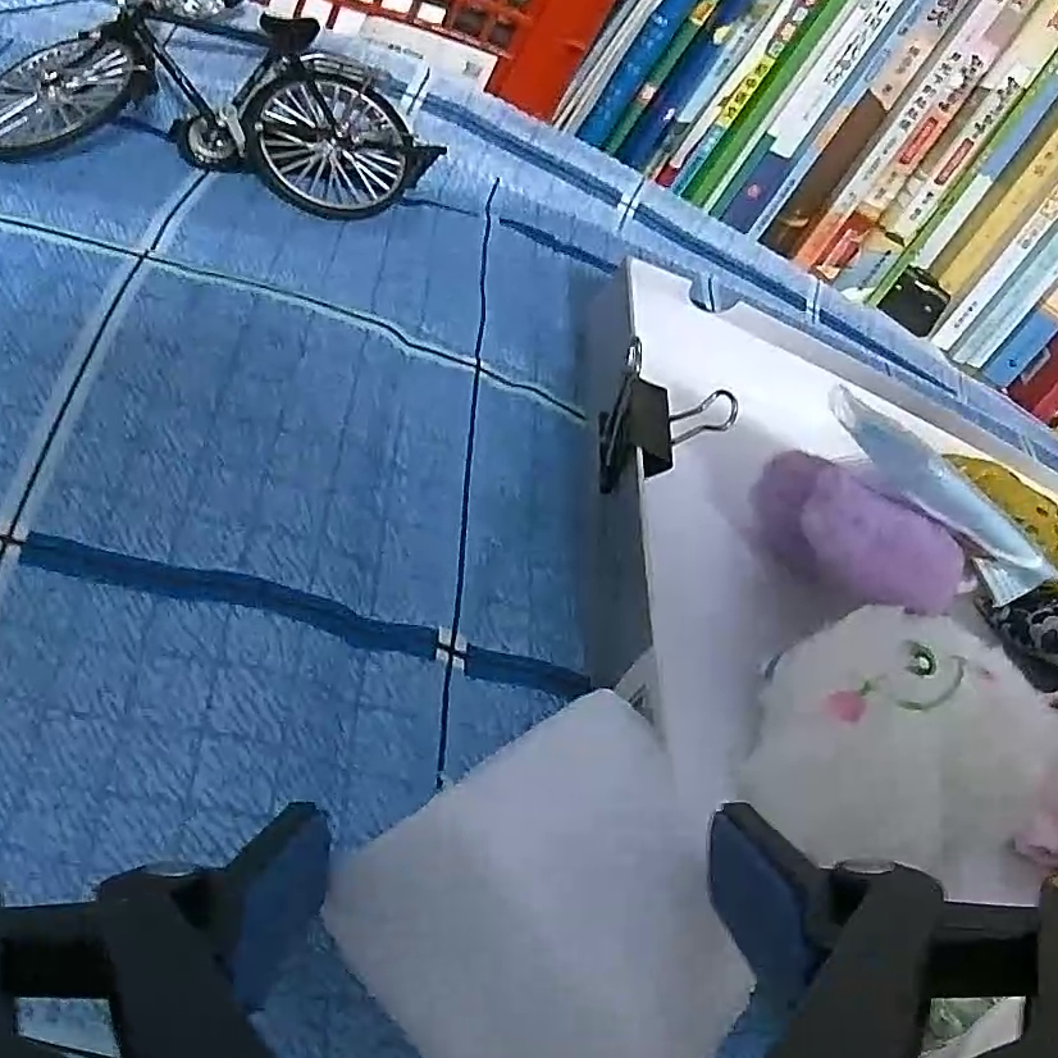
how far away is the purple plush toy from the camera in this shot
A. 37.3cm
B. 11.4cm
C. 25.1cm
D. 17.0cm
C. 25.1cm
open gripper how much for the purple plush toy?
2.9cm
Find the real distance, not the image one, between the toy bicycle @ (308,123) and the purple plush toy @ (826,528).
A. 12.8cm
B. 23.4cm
B. 23.4cm
